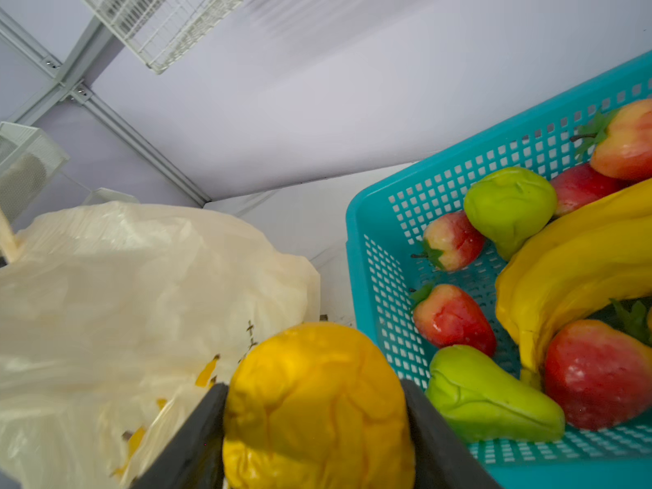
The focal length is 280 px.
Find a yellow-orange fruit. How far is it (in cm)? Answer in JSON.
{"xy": [318, 417], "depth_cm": 6.9}
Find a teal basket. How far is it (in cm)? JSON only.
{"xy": [390, 191], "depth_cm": 32.0}
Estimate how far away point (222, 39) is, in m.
0.422
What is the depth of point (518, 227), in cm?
25.4
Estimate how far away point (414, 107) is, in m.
0.407
